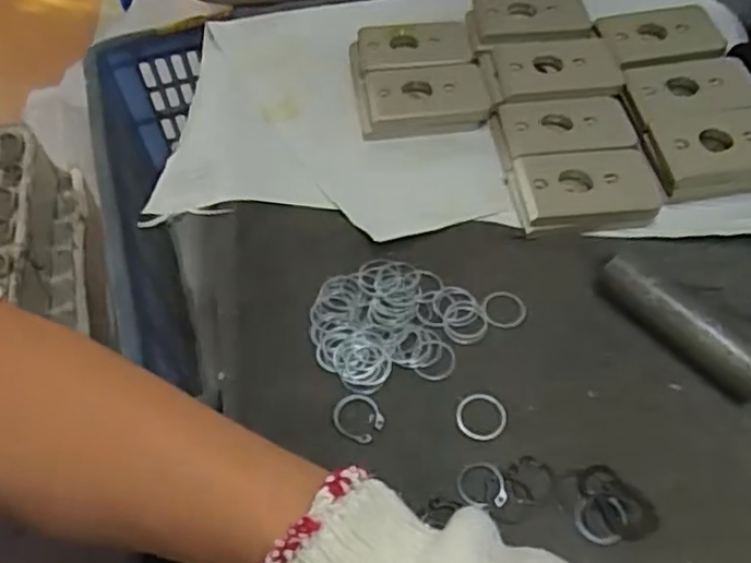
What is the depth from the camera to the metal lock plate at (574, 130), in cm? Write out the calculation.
Edge pixels: (495, 135), (629, 119)
True span parallel to the image plane ≈ 8.5 cm
Apparent span = sqrt((629 - 495)^2 + (135 - 119)^2) = 135 px
Focal length ≈ 740 px
Distance from the camera = focal length * true span / apparent span = 740 * 8.5 / 135 = 46.6 cm
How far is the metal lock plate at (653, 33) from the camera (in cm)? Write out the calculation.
Edge pixels: (607, 44), (719, 30)
True span parallel to the image plane ≈ 7.7 cm
Apparent span = sqrt((719 - 607)^2 + (44 - 30)^2) = 113 px
Distance from the camera = focal length * true span / apparent span = 740 * 7.7 / 113 = 50.4 cm
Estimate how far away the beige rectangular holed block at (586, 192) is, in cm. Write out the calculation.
Edge pixels: (511, 197), (660, 184)
True span parallel to the image plane ≈ 8.8 cm
Apparent span = sqrt((660 - 511)^2 + (197 - 184)^2) = 150 px
Distance from the camera = focal length * true span / apparent span = 740 * 8.8 / 150 = 43.4 cm
